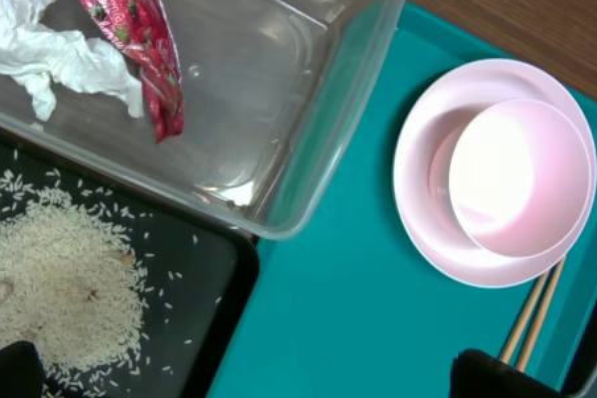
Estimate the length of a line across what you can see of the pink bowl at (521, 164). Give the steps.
Real size: about 12.2 cm
Edges: (520, 99), (520, 257)
Apparent size = 257 - 99 = 158 px
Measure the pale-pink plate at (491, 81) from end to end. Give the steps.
Real size: about 18.5 cm
Edges: (495, 60), (495, 287)
Apparent size = 287 - 60 = 227 px
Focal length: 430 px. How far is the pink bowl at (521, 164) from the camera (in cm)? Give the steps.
Distance from the camera = focal length * real size / apparent size = 430 * 12.2 / 158 = 33.2 cm
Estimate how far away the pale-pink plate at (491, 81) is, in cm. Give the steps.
Distance from the camera = focal length * real size / apparent size = 430 * 18.5 / 227 = 35.0 cm
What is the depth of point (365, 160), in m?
0.351
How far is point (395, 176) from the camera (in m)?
0.340
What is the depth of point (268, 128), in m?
0.338
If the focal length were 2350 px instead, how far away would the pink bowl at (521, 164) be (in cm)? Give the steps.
Distance from the camera = focal length * real size / apparent size = 2350 * 12.2 / 158 = 181.5 cm
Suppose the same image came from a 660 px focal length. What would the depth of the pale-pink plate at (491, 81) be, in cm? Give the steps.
Distance from the camera = focal length * real size / apparent size = 660 * 18.5 / 227 = 53.8 cm
